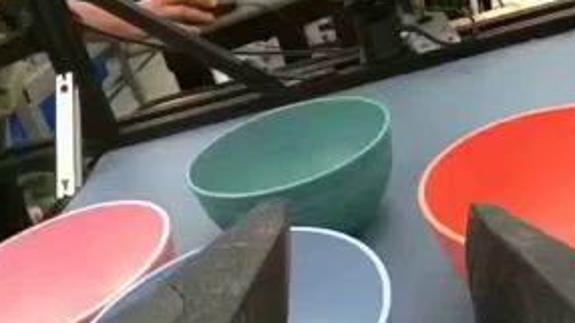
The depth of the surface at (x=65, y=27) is 0.756 meters.
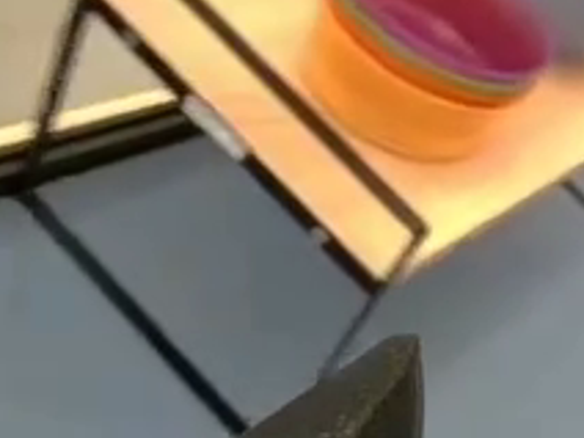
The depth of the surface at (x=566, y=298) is 0.647 meters.
